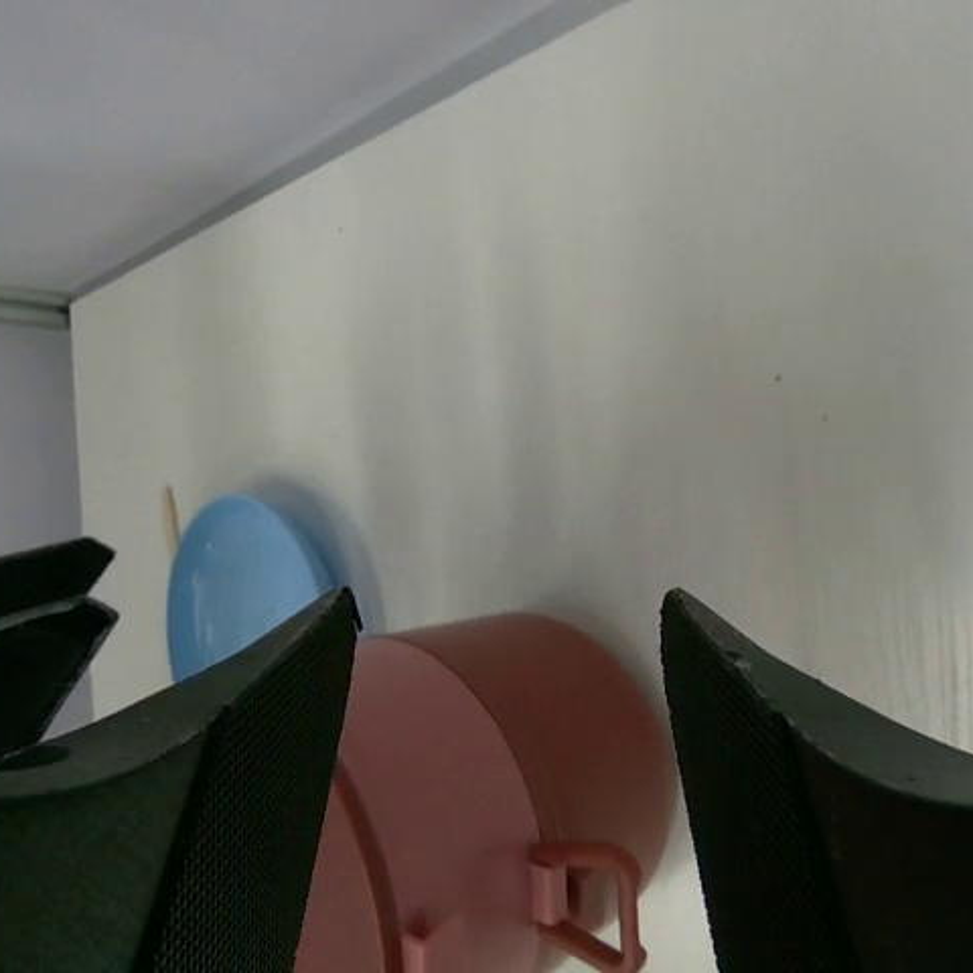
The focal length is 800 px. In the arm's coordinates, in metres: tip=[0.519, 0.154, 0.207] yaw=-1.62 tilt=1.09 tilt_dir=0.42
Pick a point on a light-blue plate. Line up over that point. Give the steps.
Light-blue plate: pixel (246, 568)
Where the gripper would land: (841, 564)
Gap right in the image ≈ -0.394 m
Gap up in the image ≈ -0.017 m
Image right, in the arm's axes = (cos(yaw), sin(yaw)) = (cos(-1.62), sin(-1.62)) = (-0.049, -0.999)
Image up, in the arm's axes = (-sin(yaw), cos(yaw)) = (0.999, -0.049)
Move = gap right * image right + gap up * image up = -0.394 * (-0.049, -0.999) + (-0.017) * (0.999, -0.049) = (0.002, 0.394) m
Target = tip + move = (0.519, 0.154) + (0.002, 0.394) = (0.521, 0.548) m
Distance to move = sqrt(0.002^2 + 0.394^2) = 0.394 m
Lined up before the move (within 0.02 m)? 0.394 >= 0.02, so no
